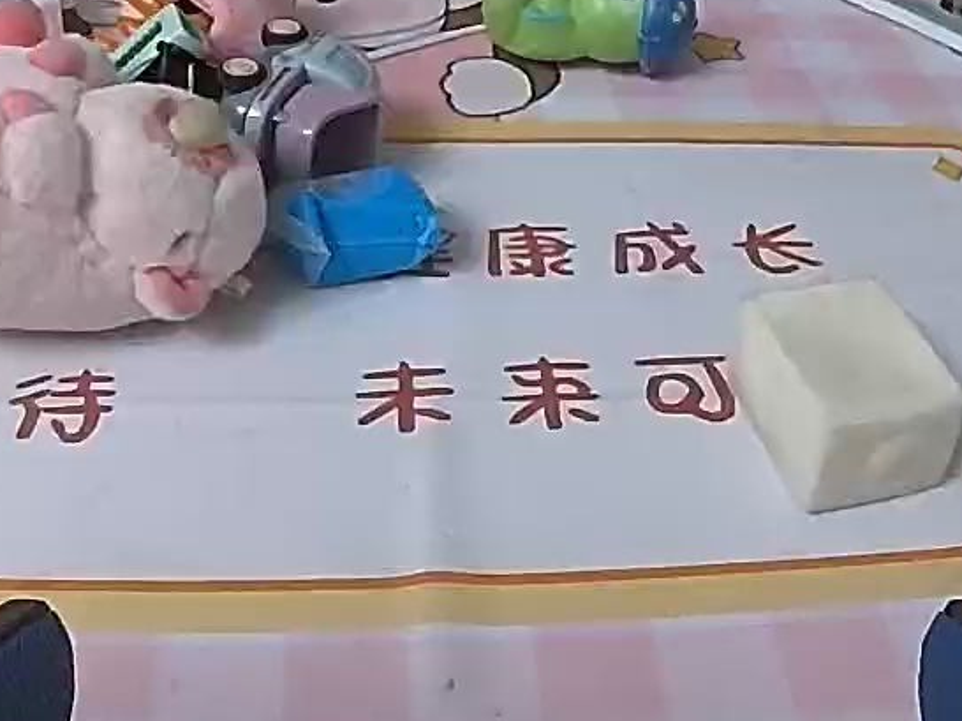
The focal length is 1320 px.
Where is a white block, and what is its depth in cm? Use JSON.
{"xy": [851, 388], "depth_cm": 30.3}
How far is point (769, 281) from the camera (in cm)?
38.7
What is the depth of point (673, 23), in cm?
46.9
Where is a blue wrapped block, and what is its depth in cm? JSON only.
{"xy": [363, 226], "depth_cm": 36.8}
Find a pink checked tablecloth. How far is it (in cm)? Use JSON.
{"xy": [504, 538], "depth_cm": 30.2}
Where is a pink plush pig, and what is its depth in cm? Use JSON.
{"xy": [64, 203], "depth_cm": 31.7}
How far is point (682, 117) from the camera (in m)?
0.467
